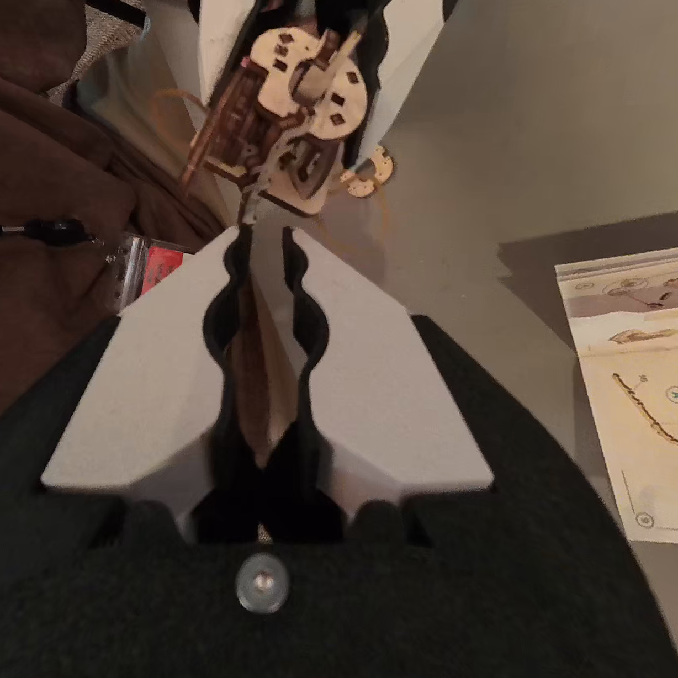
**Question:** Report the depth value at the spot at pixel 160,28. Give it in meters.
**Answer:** 0.309 m

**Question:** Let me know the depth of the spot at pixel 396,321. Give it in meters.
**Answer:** 0.097 m

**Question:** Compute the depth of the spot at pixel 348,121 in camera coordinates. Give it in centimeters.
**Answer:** 11.0 cm

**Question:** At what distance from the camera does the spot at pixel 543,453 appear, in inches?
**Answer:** 3.0 in

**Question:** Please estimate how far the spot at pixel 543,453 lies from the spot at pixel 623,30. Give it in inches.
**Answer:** 9.8 in

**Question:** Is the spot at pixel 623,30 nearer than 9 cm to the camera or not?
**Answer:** No

